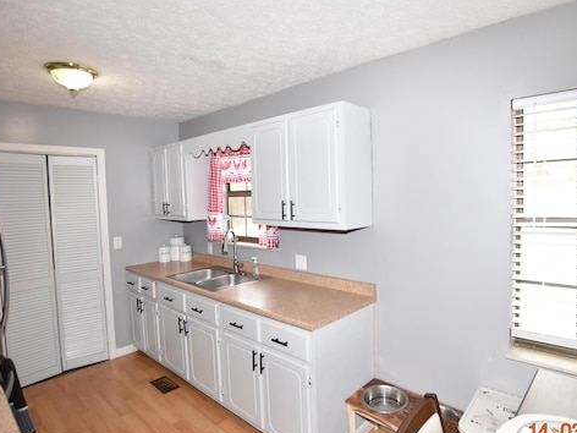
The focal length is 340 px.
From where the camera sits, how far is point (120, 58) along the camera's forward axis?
2113mm

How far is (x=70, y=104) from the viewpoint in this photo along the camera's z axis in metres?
3.18

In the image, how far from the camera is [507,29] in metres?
1.59

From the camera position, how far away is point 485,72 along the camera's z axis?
5.48 feet

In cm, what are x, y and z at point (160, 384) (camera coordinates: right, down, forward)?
(-106, 142, 304)

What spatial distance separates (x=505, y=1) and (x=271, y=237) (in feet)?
7.19

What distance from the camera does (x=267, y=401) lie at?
215 cm

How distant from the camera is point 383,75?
210 centimetres

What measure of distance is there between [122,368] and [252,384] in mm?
1768

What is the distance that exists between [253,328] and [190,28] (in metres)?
1.72

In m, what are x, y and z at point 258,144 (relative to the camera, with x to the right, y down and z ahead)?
(-0.21, -0.54, 2.57)

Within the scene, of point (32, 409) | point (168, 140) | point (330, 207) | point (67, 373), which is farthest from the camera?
point (168, 140)

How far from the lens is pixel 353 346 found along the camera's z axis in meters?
2.12

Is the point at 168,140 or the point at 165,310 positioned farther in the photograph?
the point at 168,140

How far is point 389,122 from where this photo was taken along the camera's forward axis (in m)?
2.10

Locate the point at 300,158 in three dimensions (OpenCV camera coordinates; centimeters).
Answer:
(9, -39, 227)

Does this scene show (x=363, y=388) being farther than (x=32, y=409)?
No

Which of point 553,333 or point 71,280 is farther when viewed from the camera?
point 71,280

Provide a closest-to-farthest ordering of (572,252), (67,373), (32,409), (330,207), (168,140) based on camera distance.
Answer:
(572,252), (330,207), (32,409), (67,373), (168,140)

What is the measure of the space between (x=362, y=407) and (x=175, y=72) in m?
2.43

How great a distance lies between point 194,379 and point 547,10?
10.7 ft

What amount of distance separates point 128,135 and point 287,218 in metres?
2.24

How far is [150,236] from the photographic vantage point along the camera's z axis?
3867 millimetres
